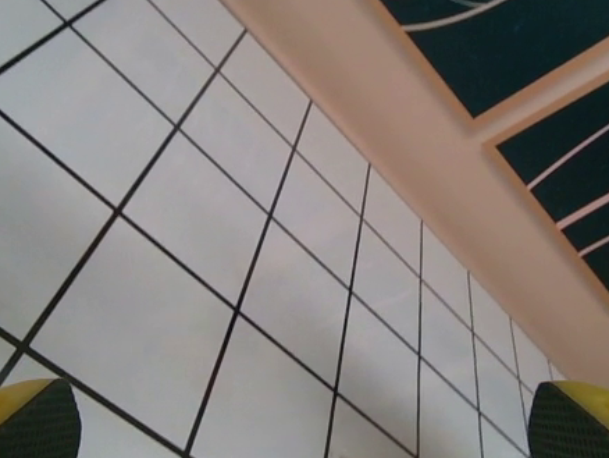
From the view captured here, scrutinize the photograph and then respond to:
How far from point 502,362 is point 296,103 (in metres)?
0.384

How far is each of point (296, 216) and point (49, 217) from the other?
0.721 feet

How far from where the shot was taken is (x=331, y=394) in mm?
395

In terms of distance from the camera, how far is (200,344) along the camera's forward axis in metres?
0.326

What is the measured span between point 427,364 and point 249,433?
243 millimetres

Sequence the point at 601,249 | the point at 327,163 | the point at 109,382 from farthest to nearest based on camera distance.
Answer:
1. the point at 601,249
2. the point at 327,163
3. the point at 109,382

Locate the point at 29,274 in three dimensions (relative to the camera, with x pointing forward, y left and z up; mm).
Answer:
(264, 133, -22)

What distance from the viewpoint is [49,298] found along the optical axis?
0.267 m

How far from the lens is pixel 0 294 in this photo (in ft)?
0.820

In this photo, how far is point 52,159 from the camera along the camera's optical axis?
0.304 meters

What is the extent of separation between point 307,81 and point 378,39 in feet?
0.283

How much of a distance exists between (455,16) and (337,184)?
20.7 cm

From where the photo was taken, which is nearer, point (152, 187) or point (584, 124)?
point (152, 187)

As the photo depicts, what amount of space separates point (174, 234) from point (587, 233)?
0.547 meters

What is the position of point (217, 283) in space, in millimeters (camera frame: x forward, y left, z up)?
(359, 57, -35)

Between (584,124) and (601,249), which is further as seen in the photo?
(601,249)

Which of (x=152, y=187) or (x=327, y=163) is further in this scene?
(x=327, y=163)

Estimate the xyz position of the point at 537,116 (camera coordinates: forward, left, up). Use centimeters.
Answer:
(59.6, -25.4, 12.3)

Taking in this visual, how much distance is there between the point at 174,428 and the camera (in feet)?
0.946

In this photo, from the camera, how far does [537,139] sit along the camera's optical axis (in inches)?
24.19

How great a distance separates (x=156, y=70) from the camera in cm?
41.0

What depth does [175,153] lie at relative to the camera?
1.262 feet

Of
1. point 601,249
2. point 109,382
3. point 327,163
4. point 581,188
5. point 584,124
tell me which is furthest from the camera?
point 601,249
